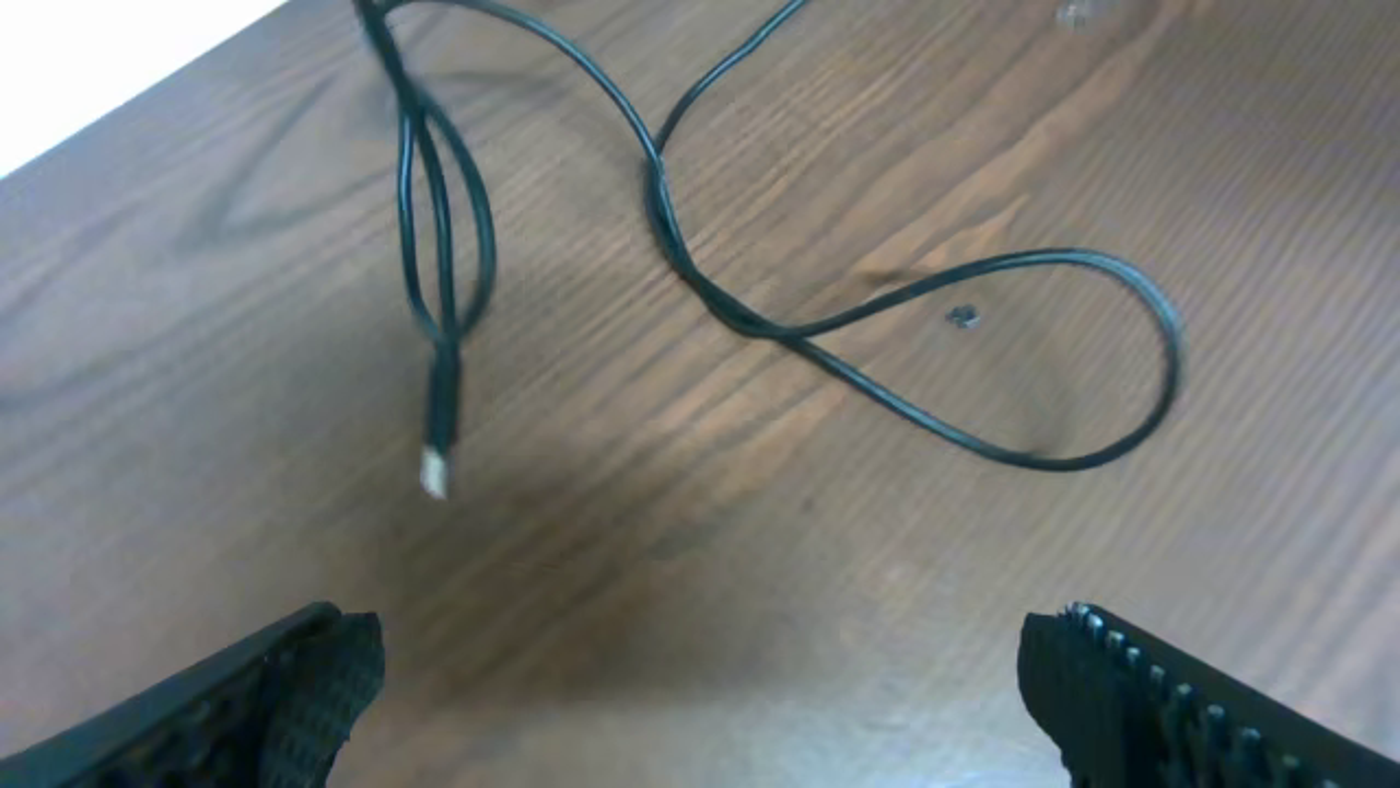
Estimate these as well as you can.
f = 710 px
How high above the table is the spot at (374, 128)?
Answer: 0.000 m
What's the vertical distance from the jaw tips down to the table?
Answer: 0.138 m
